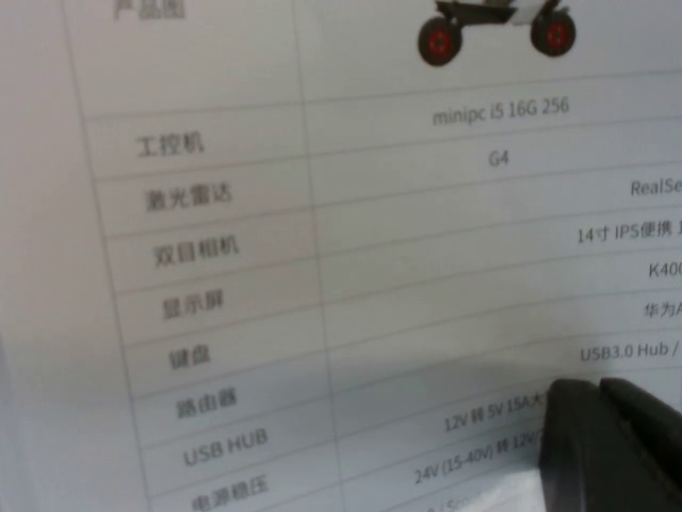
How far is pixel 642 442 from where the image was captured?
0.298 ft

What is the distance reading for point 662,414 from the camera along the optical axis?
0.314 feet

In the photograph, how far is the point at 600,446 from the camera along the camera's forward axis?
88 millimetres

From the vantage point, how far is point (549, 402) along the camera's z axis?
110 millimetres

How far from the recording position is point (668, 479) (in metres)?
0.08

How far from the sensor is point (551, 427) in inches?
4.30

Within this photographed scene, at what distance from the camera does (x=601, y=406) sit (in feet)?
0.32

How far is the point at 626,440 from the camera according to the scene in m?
0.09

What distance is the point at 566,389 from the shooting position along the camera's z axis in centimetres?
10.6
